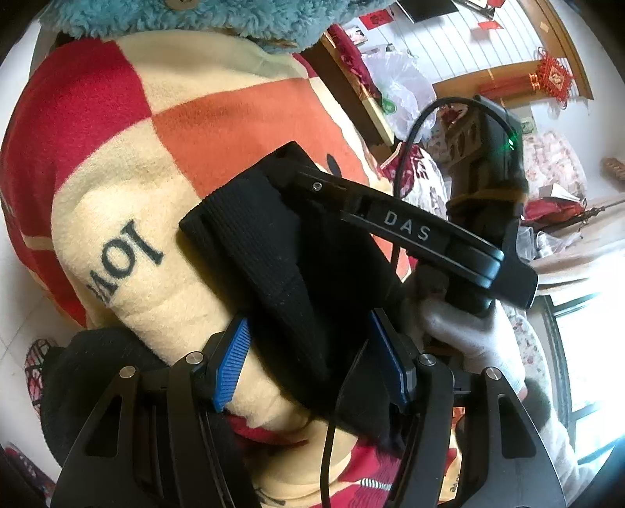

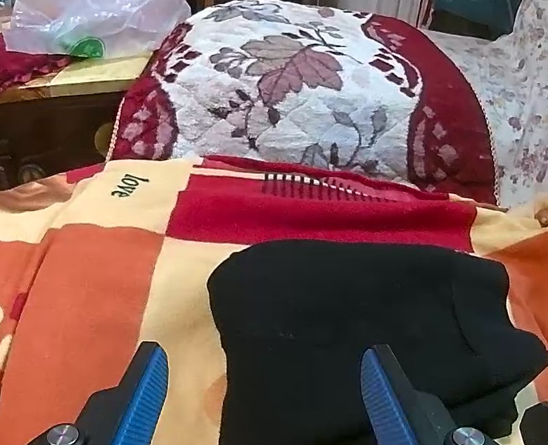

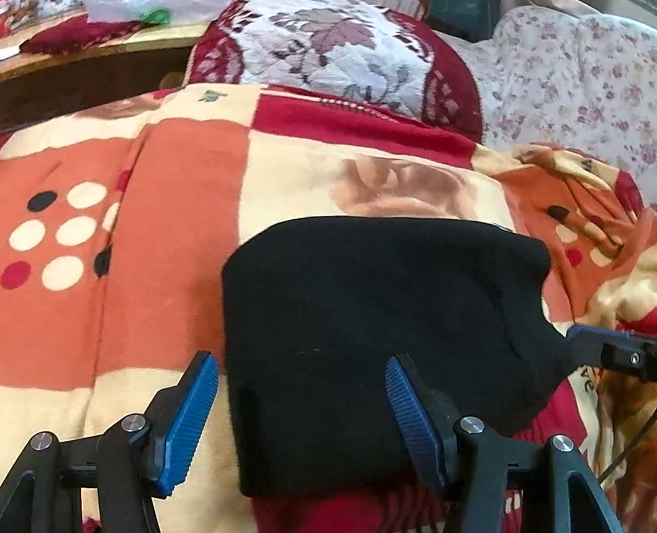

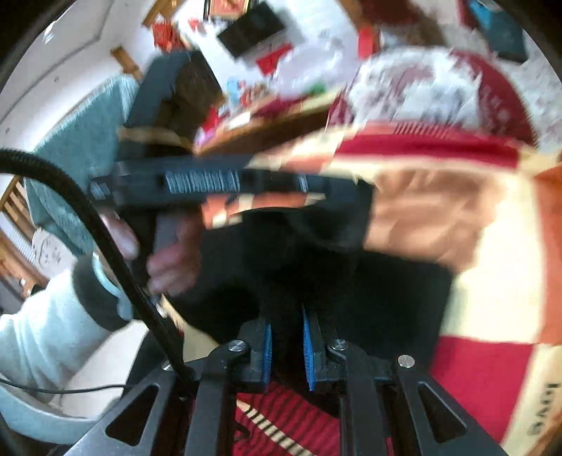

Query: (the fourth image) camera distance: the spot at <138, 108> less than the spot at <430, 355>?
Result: yes
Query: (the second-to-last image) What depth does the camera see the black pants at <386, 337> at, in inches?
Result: Along the camera's viewing axis, the black pants at <386, 337> is 6 inches out.
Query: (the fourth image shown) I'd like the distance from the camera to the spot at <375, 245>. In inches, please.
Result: Along the camera's viewing axis, the spot at <375, 245> is 8 inches out.
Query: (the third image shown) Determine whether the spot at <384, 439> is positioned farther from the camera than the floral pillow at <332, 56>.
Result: no
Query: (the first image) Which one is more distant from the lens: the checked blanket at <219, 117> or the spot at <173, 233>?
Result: Looking at the checked blanket at <219, 117> and the spot at <173, 233>, the one further back is the checked blanket at <219, 117>.
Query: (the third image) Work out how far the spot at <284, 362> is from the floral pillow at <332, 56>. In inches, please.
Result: The floral pillow at <332, 56> lies at a distance from the spot at <284, 362> of about 19 inches.
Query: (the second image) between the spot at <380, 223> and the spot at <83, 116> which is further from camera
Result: Of the spot at <380, 223> and the spot at <83, 116>, the one sitting further away is the spot at <83, 116>.
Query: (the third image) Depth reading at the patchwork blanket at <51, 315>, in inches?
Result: The estimated depth of the patchwork blanket at <51, 315> from the camera is 6 inches.
